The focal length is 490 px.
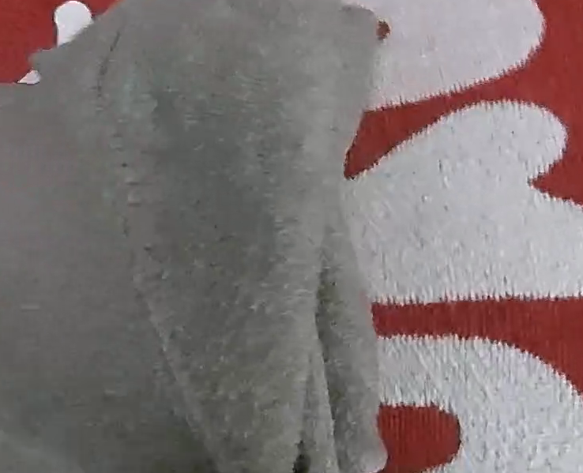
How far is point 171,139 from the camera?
0.126 m

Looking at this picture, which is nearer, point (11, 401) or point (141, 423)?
point (141, 423)

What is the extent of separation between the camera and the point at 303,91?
0.392 ft

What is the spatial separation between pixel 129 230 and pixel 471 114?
0.106 metres

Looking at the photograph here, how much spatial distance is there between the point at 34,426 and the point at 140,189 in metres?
0.080

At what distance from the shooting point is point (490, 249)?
0.127 metres

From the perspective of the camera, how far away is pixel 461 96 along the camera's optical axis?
0.479 ft

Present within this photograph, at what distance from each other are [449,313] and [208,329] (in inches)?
2.56

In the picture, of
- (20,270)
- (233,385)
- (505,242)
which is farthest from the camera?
(20,270)

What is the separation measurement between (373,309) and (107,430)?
8.2 centimetres

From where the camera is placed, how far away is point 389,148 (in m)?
0.152

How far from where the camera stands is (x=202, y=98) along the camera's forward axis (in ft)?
0.405

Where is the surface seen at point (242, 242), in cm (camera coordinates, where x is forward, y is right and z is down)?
(11.2, -1.1, 0.1)

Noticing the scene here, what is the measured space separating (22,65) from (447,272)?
392 millimetres

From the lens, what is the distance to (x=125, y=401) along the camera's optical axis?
11.5 centimetres

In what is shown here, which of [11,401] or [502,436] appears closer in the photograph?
[502,436]

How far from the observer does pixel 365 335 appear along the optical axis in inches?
4.90

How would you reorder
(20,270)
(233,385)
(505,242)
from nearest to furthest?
(233,385), (505,242), (20,270)

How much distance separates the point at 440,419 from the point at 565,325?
1.69 inches

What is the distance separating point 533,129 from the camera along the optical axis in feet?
0.433

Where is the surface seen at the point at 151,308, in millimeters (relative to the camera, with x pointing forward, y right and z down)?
(116, -35, 17)

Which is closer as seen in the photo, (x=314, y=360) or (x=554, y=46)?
(x=314, y=360)

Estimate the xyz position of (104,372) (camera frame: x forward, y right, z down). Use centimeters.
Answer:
(12.0, -5.1, 3.5)
